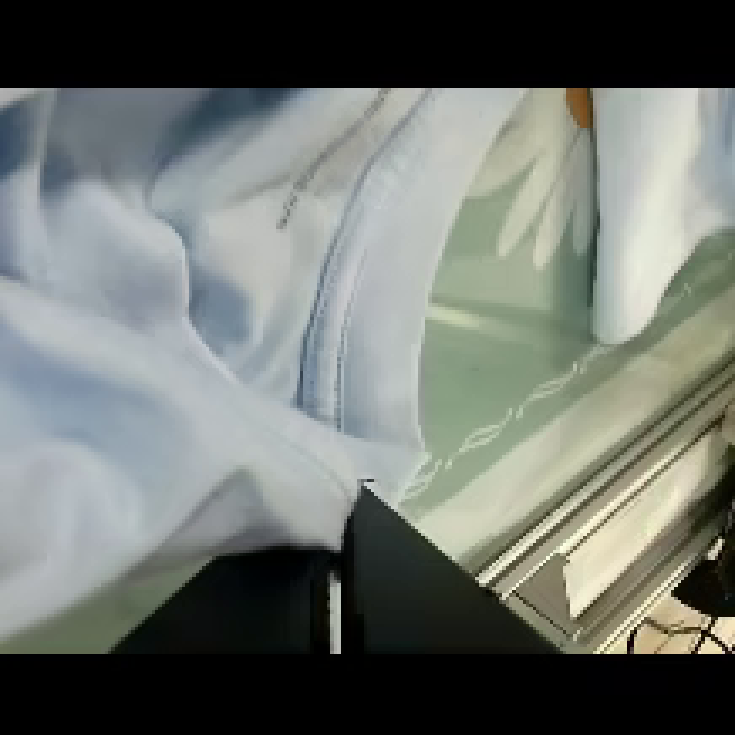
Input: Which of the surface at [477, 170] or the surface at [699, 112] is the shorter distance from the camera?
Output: surface at [477, 170]
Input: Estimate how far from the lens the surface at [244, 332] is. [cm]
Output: 17.7
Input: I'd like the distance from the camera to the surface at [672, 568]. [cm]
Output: 51.4
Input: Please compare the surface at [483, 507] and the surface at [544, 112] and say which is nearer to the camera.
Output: surface at [544, 112]
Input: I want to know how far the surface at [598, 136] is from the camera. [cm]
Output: 24.6
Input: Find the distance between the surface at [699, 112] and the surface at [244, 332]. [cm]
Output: 17.5
